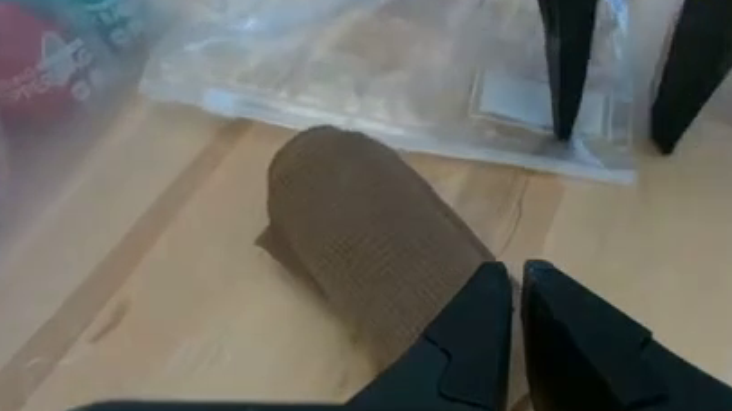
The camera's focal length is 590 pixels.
| the point at column 226, row 173 or the point at column 684, row 354 in front | the point at column 684, row 354 |
| depth order the point at column 545, row 300 vs the point at column 686, row 51 - farther | the point at column 686, row 51 |
| the point at column 17, row 392 vs the point at column 271, row 73 nearer | the point at column 17, row 392 |
| measured depth of the point at column 635, row 244 | 8.3 inches |
